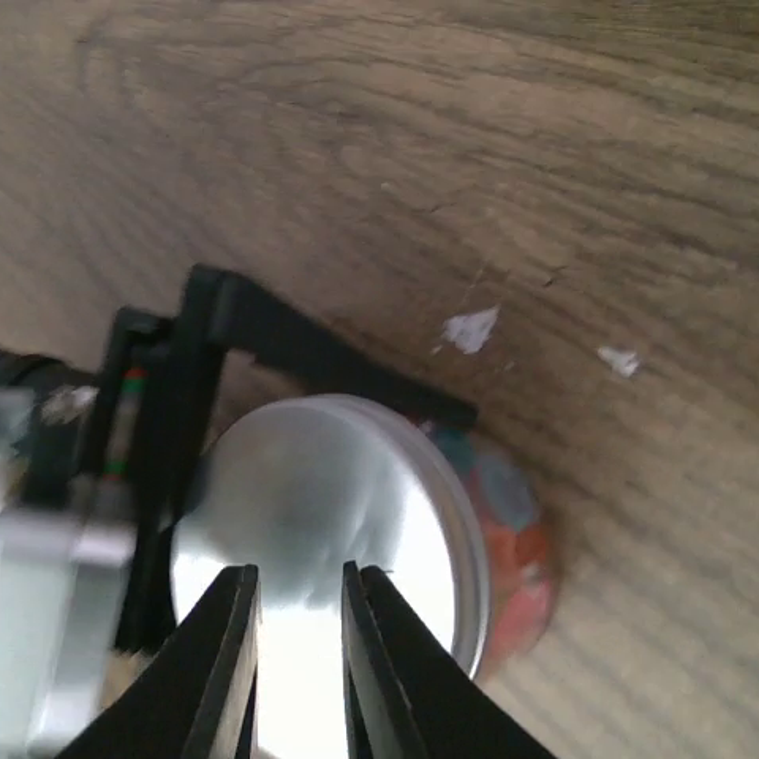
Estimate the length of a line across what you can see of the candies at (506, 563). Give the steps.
Actual span ≈ 5.7 cm
Opposite edges: (478, 438), (526, 649)
Span in pixels = sqrt((526 - 478)^2 + (649 - 438)^2) = 216 px
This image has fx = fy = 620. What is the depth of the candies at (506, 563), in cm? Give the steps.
Depth = focal length * actual span / span in pixels = 620 * 5.7 / 216 = 16.4 cm
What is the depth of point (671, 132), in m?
0.155
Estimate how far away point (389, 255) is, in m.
0.207
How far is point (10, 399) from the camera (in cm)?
11.2
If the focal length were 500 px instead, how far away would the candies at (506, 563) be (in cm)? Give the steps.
Depth = focal length * actual span / span in pixels = 500 * 5.7 / 216 = 13.2 cm
